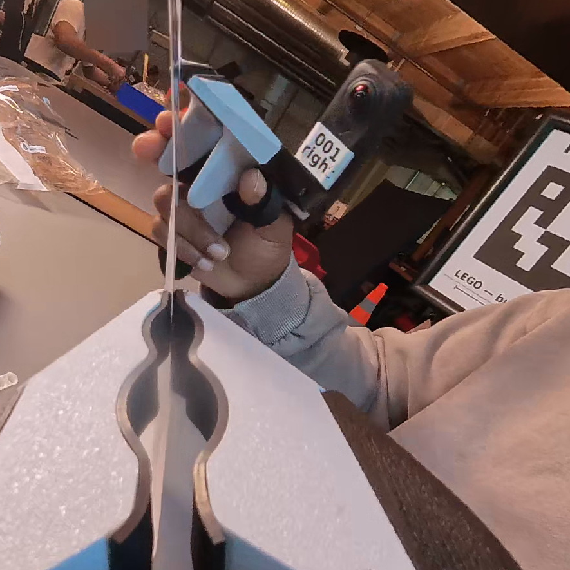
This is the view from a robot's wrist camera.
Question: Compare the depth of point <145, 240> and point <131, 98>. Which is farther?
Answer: Point <131, 98> is the farther one.

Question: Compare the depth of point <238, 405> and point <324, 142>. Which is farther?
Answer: Point <324, 142> is the farther one.

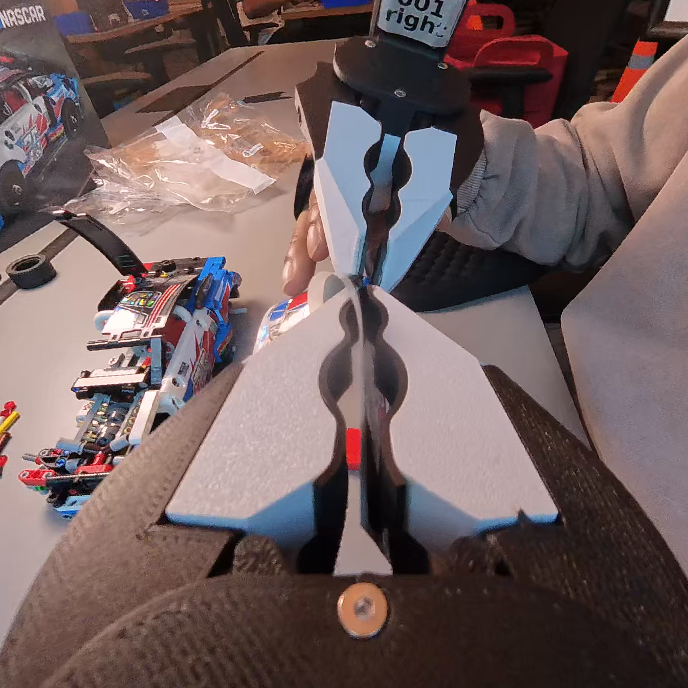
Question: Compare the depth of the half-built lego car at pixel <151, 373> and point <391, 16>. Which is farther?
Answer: The half-built lego car at pixel <151, 373> is the farther one.

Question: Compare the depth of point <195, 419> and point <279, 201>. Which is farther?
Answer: Point <279, 201> is the farther one.

